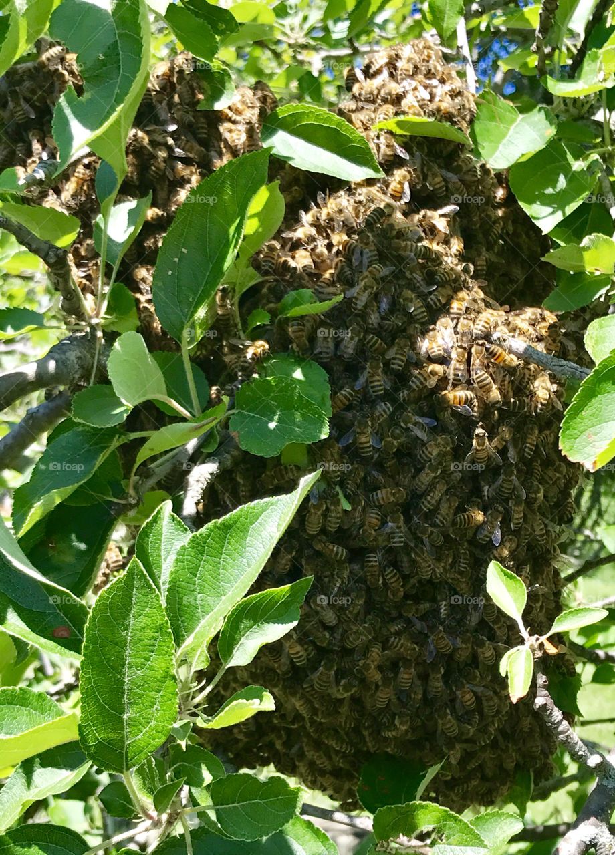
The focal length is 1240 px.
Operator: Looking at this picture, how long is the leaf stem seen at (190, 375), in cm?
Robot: ~2.5 cm
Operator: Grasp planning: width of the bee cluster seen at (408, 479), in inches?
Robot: ~4.3 in
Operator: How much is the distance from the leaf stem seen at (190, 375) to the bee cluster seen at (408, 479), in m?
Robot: ~0.072 m
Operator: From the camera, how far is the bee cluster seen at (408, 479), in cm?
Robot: ~37.2 cm
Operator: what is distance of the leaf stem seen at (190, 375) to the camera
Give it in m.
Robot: ~0.362 m
